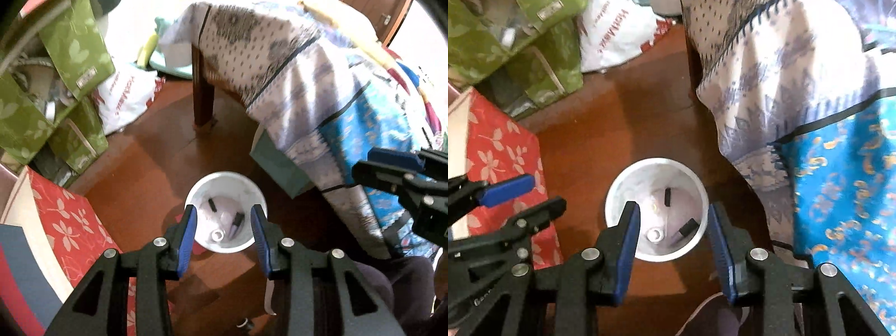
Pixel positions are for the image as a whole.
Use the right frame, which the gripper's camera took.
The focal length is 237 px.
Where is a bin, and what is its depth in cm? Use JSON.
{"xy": [657, 208], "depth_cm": 55.5}
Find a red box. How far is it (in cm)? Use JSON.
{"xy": [498, 150], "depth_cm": 46.7}
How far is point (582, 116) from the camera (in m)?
0.72
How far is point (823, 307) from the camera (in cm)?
4.9
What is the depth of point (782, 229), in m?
0.23
